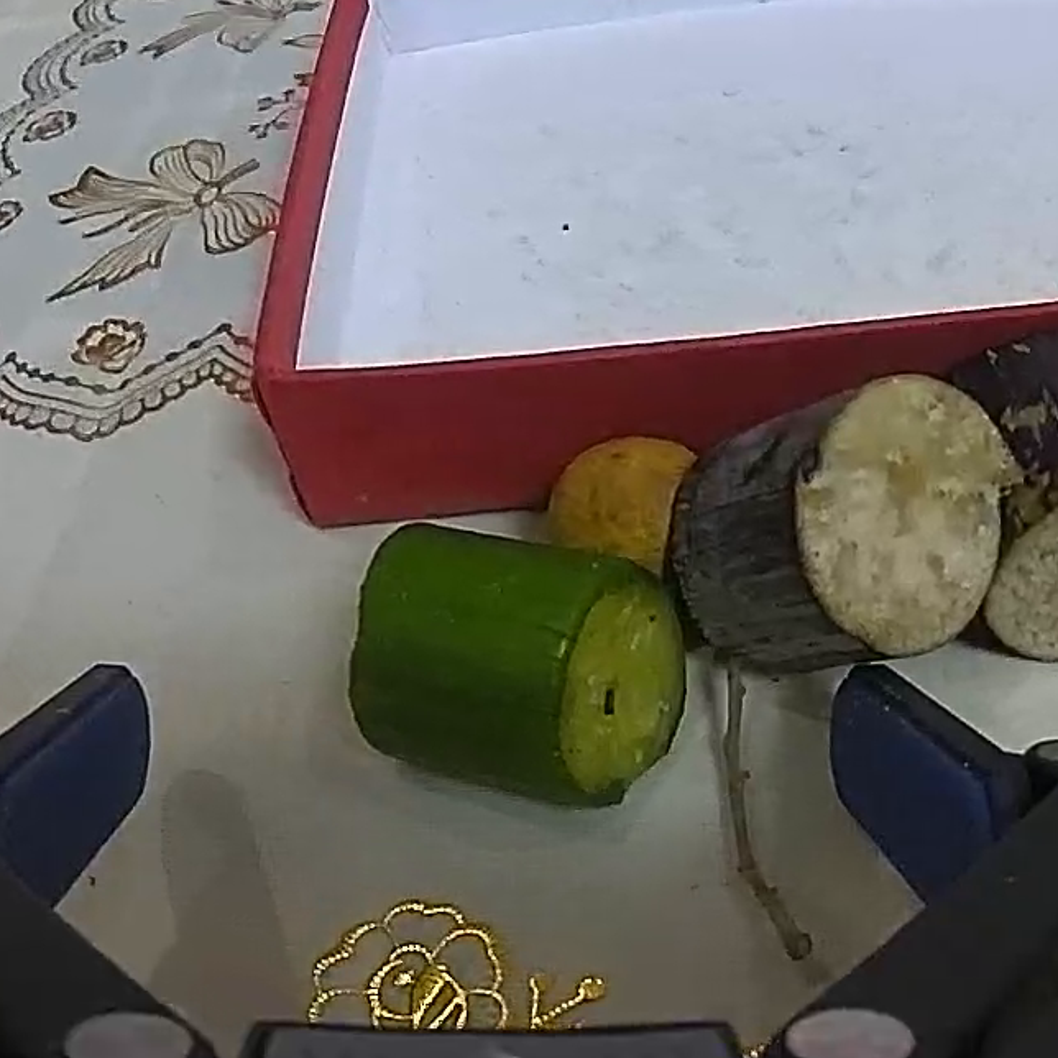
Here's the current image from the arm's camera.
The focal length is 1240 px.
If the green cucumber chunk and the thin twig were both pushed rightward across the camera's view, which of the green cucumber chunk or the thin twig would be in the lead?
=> the thin twig
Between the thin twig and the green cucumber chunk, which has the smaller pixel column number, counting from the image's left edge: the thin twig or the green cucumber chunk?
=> the green cucumber chunk
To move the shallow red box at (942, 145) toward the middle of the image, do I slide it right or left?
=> left
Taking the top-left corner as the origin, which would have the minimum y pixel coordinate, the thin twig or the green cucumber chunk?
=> the green cucumber chunk
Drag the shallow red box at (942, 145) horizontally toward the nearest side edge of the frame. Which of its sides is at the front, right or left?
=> right
